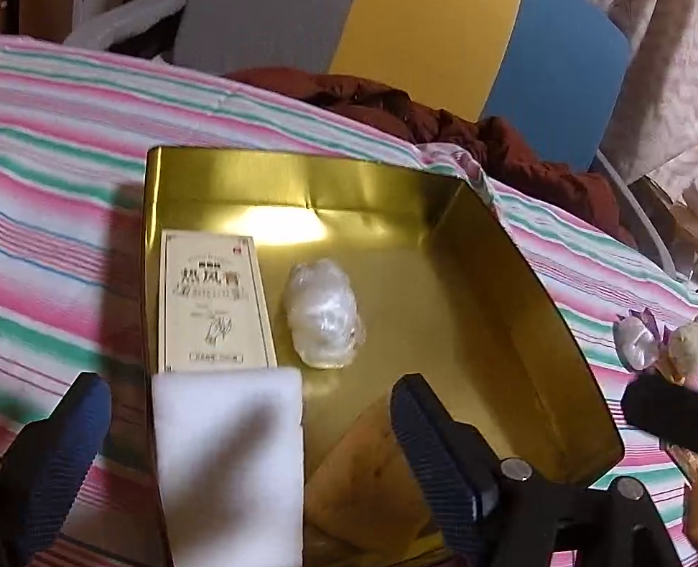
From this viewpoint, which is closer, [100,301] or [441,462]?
[441,462]

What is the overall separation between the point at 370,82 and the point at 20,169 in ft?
1.891

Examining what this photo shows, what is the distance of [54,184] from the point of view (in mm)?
275

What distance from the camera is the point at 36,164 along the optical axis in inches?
11.00

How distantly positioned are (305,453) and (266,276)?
12.3cm

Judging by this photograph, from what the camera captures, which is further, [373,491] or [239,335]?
[239,335]

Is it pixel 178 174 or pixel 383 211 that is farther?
pixel 383 211

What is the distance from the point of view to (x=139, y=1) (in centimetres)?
67.9

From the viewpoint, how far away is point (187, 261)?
0.678 ft

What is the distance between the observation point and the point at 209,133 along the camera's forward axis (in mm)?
390

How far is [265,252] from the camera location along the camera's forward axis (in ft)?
0.999

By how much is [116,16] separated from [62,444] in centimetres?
80.0

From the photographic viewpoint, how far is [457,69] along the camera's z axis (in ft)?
3.046

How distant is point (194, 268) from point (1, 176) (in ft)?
0.697

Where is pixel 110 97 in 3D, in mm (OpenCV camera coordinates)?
(-240, -194, 379)

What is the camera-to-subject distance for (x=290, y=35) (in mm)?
883

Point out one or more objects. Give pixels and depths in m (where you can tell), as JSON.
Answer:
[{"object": "white sponge", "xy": [231, 480], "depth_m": 0.145}, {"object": "small clear bag", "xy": [324, 315]}, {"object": "gold tin", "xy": [533, 285], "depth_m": 0.316}, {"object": "box", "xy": [213, 304], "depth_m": 0.194}]

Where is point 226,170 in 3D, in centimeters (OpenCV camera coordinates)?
(-8.7, -8.2, 30.3)
